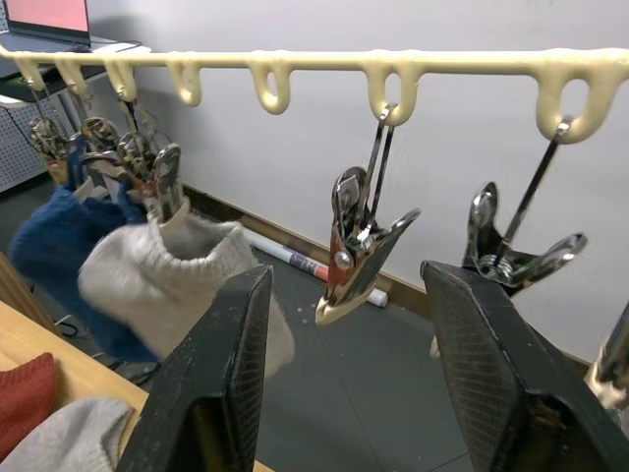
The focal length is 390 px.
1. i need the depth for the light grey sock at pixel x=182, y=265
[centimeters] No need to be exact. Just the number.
20
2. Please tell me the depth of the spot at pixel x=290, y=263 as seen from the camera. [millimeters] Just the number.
1250
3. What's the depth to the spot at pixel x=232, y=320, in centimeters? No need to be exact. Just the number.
7
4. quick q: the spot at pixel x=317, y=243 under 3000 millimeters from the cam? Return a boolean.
True
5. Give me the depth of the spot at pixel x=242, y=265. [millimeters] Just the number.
219
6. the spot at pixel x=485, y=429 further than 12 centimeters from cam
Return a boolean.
False
